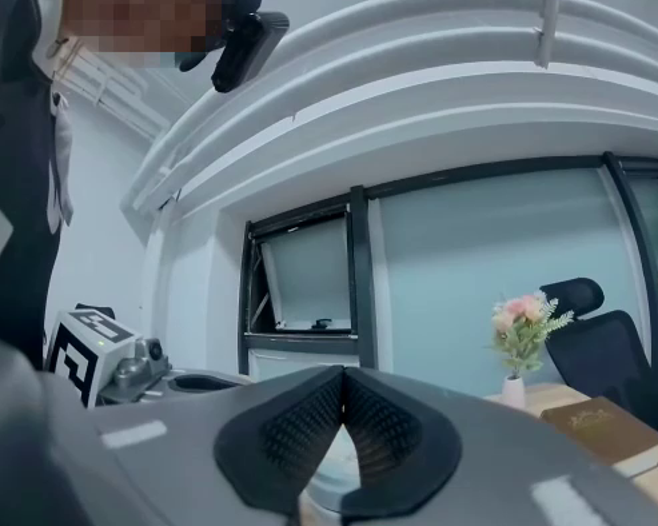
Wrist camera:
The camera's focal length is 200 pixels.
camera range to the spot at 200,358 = 1.09 m.
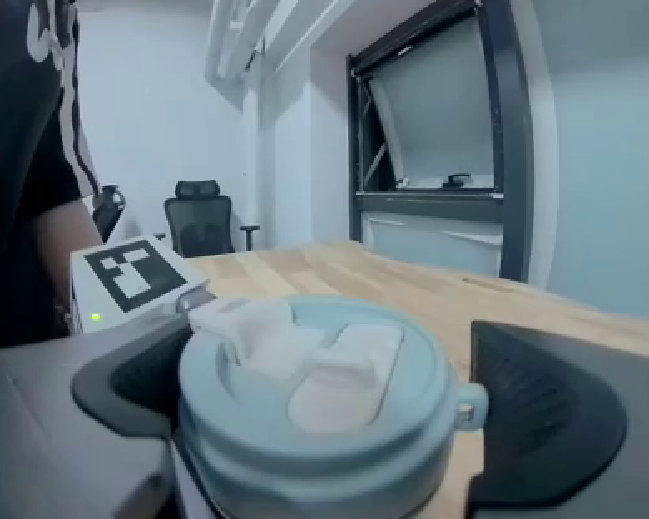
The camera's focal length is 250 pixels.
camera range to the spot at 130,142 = 1.59 m.
